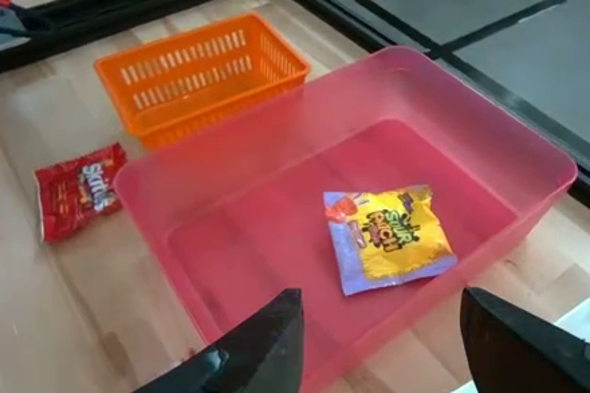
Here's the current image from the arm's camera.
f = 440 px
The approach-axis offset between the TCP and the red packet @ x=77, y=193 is 24 cm.
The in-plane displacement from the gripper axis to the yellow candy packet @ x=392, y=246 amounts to 2 cm right and 6 cm down.
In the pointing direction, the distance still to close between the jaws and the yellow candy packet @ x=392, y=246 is 19 cm.
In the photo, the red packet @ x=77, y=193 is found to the left of the gripper.
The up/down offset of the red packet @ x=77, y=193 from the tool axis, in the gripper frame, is 3 cm down.
